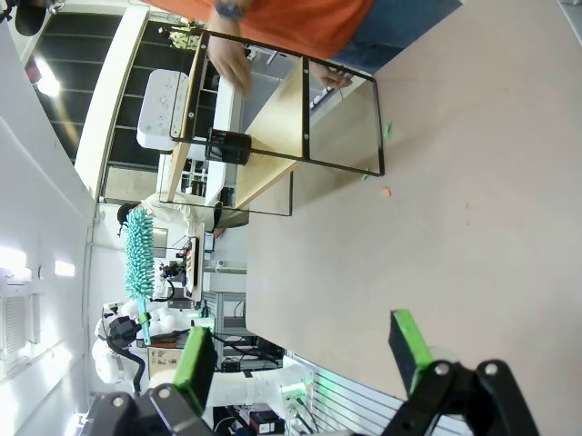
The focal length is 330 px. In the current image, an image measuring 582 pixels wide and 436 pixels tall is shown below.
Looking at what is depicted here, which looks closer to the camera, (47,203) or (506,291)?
(506,291)

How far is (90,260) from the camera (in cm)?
523.7

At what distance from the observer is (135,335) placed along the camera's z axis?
0.904 m

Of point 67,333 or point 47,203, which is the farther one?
point 67,333

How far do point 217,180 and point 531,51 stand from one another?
212.2 centimetres

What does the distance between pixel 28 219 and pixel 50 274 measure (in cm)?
104.4

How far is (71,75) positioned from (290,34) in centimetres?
610.5

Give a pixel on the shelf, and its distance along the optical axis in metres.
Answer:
(272, 117), 0.640 metres

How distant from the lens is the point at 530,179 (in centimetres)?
29.8

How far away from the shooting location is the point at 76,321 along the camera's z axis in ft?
14.543

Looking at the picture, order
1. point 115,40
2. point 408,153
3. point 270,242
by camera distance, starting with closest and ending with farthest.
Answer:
point 408,153
point 270,242
point 115,40

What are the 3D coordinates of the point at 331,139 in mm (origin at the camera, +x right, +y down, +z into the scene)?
(92, -198, 737)

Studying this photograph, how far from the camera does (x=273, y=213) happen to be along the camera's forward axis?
0.997 m

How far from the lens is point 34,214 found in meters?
2.705

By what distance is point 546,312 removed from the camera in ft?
0.861

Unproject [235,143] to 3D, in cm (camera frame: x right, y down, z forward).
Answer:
(-13.3, -19.2, 74.5)

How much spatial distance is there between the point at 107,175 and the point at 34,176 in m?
2.979

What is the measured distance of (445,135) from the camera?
426 millimetres
